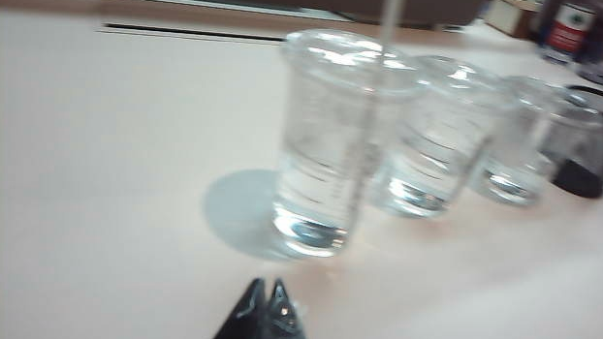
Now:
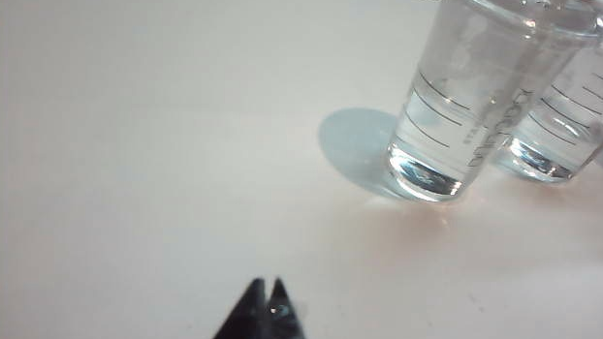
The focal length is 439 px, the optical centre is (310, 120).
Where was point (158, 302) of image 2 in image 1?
out of view
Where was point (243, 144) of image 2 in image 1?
[119, 234]
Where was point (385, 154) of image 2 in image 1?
[270, 216]
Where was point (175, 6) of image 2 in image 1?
[42, 91]
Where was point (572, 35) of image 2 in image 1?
[400, 93]
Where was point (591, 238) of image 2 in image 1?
[469, 262]
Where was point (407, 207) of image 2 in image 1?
[297, 267]
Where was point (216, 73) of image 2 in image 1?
[88, 159]
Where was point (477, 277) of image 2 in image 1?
[365, 326]
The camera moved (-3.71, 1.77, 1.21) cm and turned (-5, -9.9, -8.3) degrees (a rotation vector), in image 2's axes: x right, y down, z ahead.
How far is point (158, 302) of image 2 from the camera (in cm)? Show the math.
Match in image 1: out of view, so can't triangulate
Depth by eye ≈ 21.3 cm
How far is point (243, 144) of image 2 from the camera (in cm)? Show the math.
Match in image 1: (119, 234)
Lens distortion: small
Without the rotation = (119, 234) rotated by (5, 9.9, 8.3) degrees = (195, 167)
Parallax in x = 195 - 243 = -48 px
Pixels from centre = 195 - 310 = -115 px
Depth = (focal length · move right - pixels from centre · move ahead) / parallax = (439 · (-3.71) - (-115) · 1.21) / (-48) = (-1628.69 - (-139.15)) / (-48) = -1489.54 / (-48) = 31.0 cm
